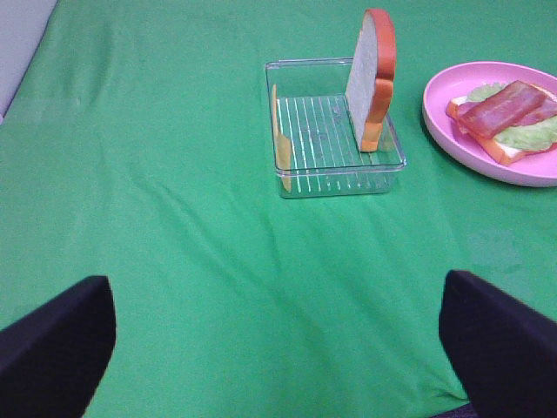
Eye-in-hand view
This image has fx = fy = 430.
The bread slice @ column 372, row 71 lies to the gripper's right.
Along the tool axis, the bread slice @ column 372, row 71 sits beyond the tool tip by 0.357 m.
